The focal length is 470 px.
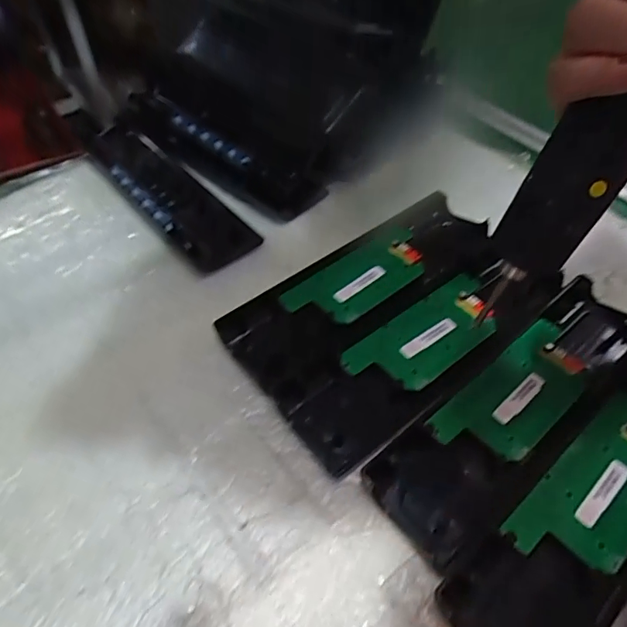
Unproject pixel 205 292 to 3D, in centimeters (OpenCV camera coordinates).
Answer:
(-8.7, -1.7, 38.0)

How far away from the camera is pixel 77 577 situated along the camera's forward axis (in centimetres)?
25.3

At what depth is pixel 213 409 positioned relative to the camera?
0.315 m

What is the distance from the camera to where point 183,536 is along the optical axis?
0.267 meters

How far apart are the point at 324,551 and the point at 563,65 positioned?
0.257 meters

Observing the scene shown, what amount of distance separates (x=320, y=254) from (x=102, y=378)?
210mm

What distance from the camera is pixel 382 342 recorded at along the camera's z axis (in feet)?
1.117

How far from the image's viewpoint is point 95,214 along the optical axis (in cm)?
43.5

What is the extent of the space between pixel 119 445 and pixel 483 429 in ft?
0.754

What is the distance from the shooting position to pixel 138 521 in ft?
0.889

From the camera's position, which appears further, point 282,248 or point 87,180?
point 87,180

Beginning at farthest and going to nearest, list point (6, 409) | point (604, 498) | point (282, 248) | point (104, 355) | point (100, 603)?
point (282, 248), point (104, 355), point (6, 409), point (604, 498), point (100, 603)

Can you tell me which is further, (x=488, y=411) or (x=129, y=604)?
(x=488, y=411)

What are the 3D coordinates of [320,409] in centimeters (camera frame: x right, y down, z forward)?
(0.5, 6.4, 31.3)

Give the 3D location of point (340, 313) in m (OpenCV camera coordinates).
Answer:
(0.020, 0.000, 0.359)

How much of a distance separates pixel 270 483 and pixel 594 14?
0.885ft

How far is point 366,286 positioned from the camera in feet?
1.225

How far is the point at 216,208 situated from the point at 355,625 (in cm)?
34.2

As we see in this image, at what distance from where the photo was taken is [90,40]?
5.116 feet

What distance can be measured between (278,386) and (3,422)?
178 millimetres

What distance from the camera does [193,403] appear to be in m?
0.317

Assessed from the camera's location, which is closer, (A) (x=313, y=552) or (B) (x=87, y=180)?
(A) (x=313, y=552)

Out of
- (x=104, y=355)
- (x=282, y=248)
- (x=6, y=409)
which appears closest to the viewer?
(x=6, y=409)
